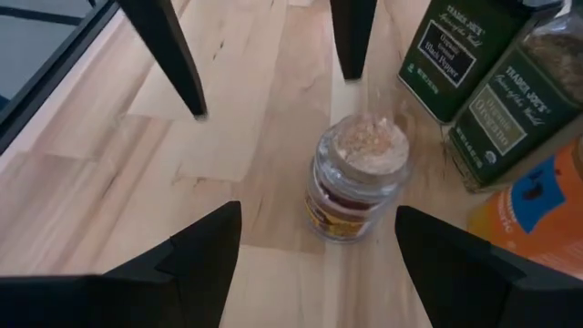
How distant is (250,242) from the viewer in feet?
0.494

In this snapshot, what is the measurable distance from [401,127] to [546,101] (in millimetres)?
84

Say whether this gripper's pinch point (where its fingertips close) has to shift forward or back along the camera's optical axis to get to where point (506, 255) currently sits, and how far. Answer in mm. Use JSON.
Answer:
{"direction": "back", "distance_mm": 40}

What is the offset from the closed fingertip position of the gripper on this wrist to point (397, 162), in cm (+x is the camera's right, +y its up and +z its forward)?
(2.9, 2.0, 0.2)

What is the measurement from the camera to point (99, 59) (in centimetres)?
21.5

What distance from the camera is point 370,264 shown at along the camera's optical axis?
14.9cm

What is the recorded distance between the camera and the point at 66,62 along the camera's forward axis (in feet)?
0.691

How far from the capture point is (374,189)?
0.113 meters

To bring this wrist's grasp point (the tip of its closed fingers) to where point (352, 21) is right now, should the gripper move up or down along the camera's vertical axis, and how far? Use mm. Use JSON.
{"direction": "up", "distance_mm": 73}

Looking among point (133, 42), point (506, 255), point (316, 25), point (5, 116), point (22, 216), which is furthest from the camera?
point (316, 25)

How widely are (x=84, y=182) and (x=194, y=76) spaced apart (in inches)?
4.06

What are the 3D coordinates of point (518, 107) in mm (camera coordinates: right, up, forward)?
(106, 28, 137)

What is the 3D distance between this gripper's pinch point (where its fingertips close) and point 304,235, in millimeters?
49

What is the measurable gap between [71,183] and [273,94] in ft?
0.436

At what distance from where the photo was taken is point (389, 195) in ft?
0.385

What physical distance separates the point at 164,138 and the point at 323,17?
18.2 cm

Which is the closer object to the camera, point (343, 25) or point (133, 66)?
point (343, 25)

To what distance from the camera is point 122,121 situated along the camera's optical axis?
185mm

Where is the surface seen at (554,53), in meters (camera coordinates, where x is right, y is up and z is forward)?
(0.108, 0.047, 0.121)

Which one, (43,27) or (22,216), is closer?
(22,216)

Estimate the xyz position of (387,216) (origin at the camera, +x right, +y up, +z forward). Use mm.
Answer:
(53, -28, 165)

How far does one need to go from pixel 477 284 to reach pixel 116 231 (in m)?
0.154

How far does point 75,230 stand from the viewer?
0.146 m

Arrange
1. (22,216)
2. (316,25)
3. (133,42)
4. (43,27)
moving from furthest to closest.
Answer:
(43,27)
(316,25)
(133,42)
(22,216)

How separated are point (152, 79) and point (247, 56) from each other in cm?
7.2

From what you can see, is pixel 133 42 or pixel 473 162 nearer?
pixel 473 162

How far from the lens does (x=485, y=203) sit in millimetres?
158
